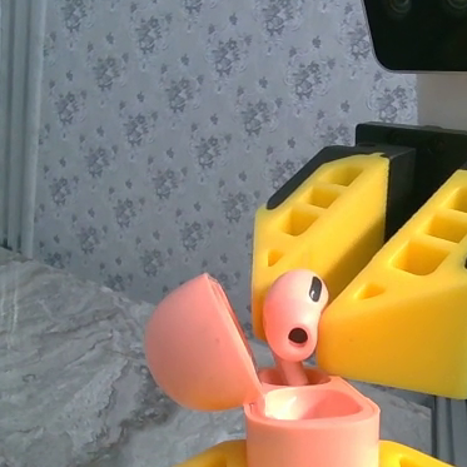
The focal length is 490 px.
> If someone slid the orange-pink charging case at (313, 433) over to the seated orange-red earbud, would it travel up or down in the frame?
Up.
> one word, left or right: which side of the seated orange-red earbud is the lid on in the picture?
Left.
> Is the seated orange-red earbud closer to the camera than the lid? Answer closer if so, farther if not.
Farther.
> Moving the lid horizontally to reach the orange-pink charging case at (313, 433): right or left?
Right.
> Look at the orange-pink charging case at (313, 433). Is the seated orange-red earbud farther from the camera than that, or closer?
Farther.
